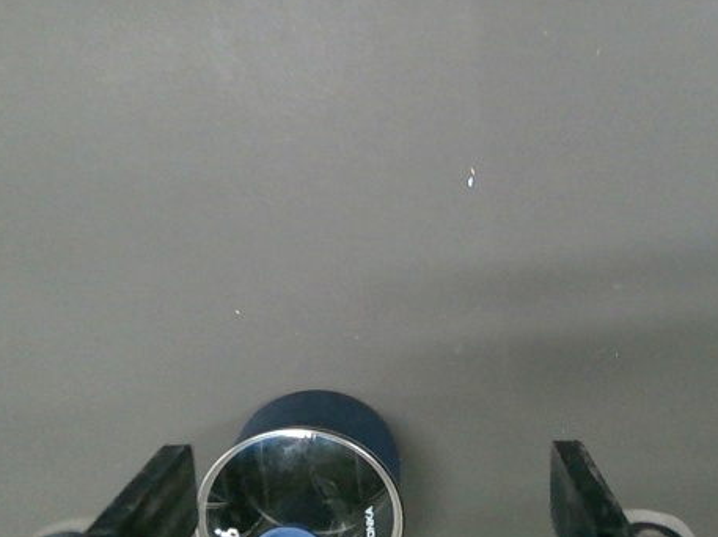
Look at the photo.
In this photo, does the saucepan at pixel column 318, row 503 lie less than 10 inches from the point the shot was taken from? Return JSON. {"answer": false}
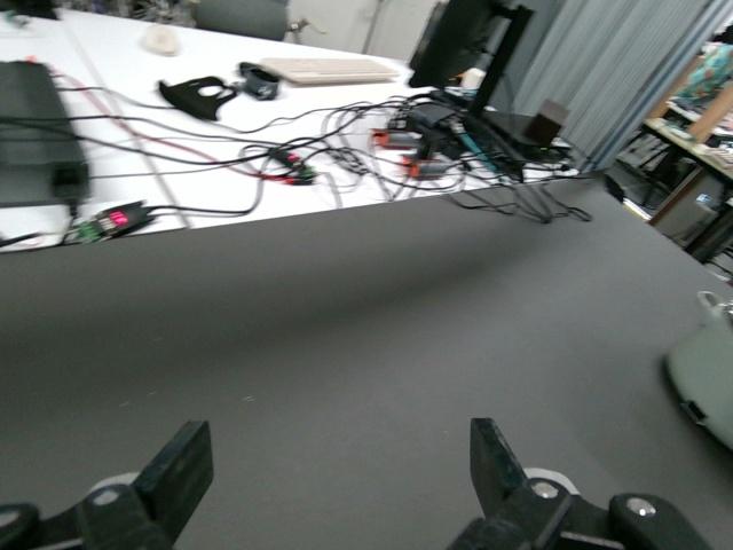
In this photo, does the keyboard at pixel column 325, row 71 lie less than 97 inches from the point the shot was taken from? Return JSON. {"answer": true}
